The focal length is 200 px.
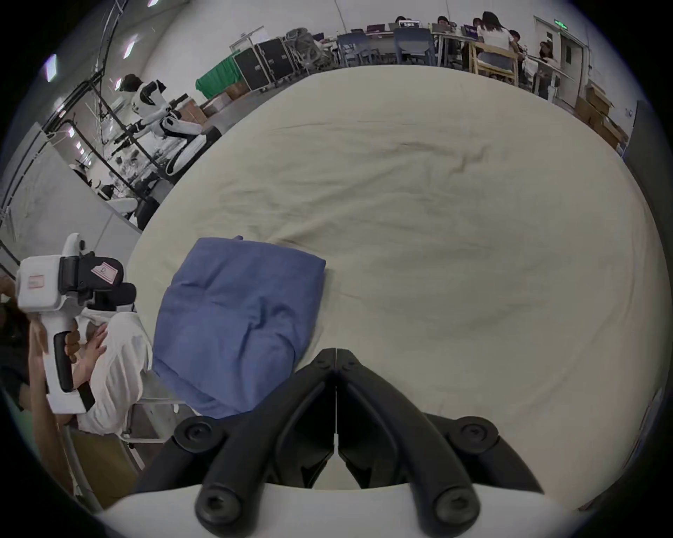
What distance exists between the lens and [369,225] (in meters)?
0.235

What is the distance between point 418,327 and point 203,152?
2.333m

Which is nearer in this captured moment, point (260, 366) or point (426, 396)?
point (426, 396)

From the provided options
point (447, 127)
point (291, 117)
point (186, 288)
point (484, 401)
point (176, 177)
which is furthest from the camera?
point (176, 177)

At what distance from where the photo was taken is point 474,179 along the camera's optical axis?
0.225 meters

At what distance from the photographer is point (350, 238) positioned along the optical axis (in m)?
0.235

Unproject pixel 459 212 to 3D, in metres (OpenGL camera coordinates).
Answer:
(0.152, 0.071, -0.210)

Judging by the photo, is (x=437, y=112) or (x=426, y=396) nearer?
(x=426, y=396)

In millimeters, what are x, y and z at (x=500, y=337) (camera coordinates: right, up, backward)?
(159, -66, -143)

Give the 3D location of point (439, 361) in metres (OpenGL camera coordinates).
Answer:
(0.094, -0.085, -0.154)

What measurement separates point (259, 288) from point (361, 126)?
0.378 meters

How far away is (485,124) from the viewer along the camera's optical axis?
0.910 feet

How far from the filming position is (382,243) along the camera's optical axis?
0.220 meters

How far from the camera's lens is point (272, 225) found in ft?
0.928

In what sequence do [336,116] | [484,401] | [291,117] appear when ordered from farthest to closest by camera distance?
1. [291,117]
2. [336,116]
3. [484,401]

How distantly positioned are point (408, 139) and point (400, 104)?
8.00 inches

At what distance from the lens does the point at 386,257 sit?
212 mm

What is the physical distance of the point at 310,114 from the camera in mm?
459

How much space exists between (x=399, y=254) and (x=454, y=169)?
17.5 centimetres

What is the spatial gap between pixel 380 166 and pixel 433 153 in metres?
0.094

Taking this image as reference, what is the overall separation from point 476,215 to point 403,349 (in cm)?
18.2

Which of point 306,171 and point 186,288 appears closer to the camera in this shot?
point 186,288

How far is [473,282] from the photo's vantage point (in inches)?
6.79
